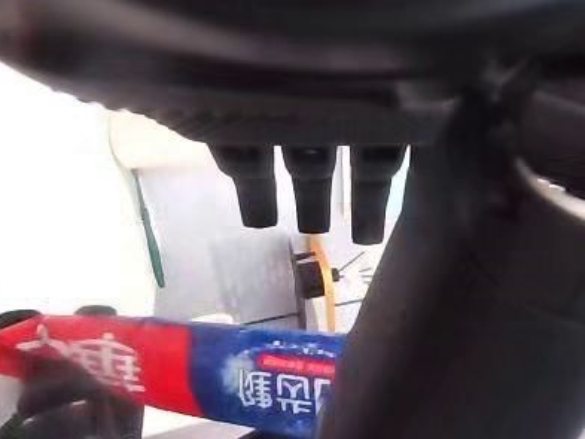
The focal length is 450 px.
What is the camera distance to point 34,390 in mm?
164

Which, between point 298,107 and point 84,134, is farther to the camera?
point 84,134

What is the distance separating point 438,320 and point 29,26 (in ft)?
0.210

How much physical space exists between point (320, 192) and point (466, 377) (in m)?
0.101

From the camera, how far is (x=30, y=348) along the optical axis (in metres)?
0.180

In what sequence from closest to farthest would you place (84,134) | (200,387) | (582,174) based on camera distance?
(582,174)
(200,387)
(84,134)

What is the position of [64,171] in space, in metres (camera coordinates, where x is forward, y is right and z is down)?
(0.538, -0.245, -0.050)

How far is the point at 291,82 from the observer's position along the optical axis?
56 mm

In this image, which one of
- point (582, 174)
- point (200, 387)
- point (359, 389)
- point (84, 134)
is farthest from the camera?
point (84, 134)

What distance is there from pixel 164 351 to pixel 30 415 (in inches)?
1.82

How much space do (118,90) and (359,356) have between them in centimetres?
5.5

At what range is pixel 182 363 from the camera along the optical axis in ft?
0.508

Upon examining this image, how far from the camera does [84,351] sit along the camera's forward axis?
171 millimetres

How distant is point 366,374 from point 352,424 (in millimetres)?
11

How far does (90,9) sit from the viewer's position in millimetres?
55

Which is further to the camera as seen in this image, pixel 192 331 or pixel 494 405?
pixel 192 331

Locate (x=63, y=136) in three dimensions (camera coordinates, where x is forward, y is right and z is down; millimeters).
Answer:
(521, -238, -87)

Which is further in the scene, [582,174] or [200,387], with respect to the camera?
[200,387]

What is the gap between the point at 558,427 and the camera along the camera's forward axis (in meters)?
0.056

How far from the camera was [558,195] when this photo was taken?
0.046m

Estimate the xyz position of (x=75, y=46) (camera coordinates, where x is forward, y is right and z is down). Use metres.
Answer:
(0.063, -0.027, -0.022)

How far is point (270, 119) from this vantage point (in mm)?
67

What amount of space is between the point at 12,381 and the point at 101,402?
0.042 m
